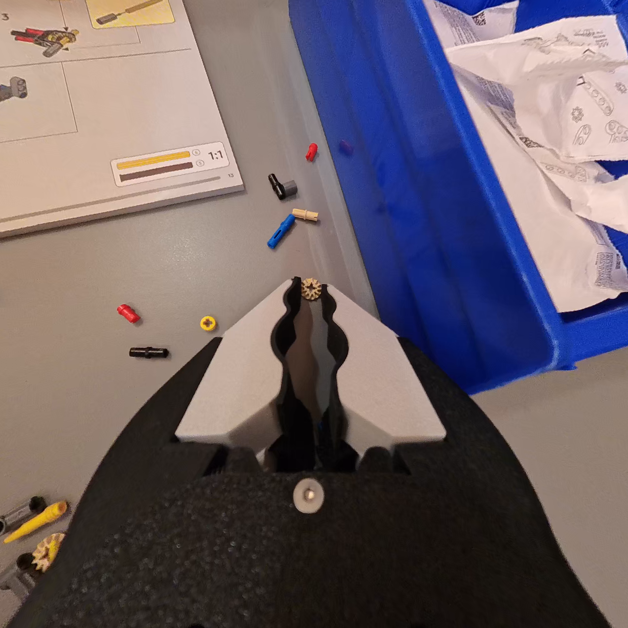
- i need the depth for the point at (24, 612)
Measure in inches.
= 1.6
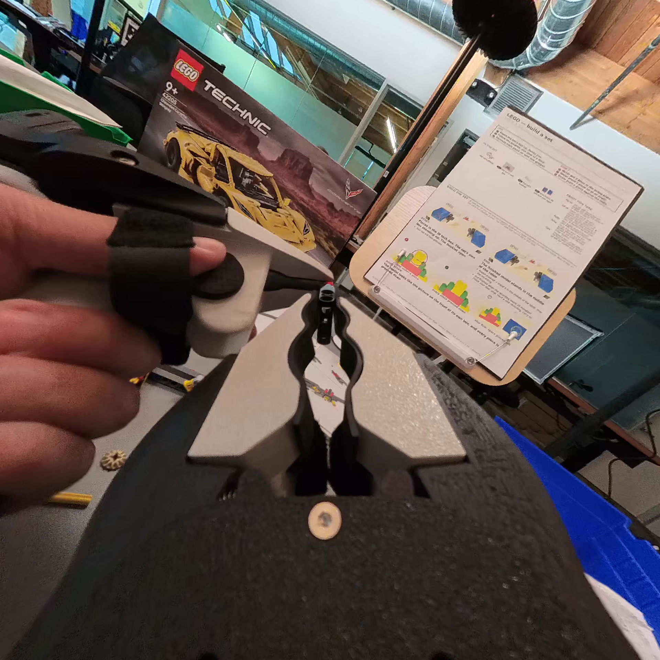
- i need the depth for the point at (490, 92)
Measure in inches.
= 118.8
